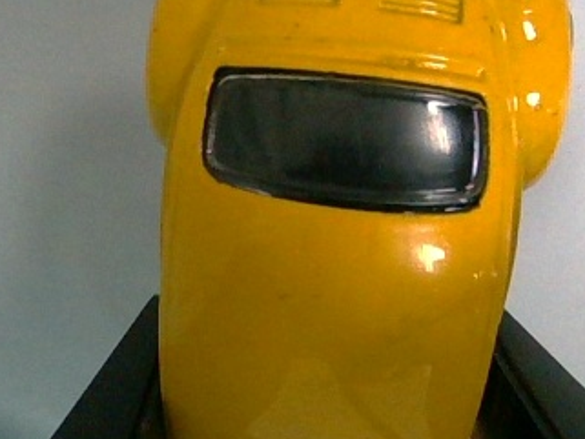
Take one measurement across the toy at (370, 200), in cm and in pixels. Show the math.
True span ≈ 3.5 cm
Edges: (165, 166), (517, 225)
Apparent span = √((517 − 165)² + (225 − 166)²) = 357 px
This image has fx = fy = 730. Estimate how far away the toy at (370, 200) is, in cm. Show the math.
Depth = focal length × true span / apparent span = 730 × 3.5 / 357 = 7.2 cm
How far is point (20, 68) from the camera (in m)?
0.148
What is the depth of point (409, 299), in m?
0.067
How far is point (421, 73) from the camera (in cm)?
6.6
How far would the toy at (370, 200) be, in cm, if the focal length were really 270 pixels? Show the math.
Depth = focal length × true span / apparent span = 270 × 3.5 / 357 = 2.6 cm
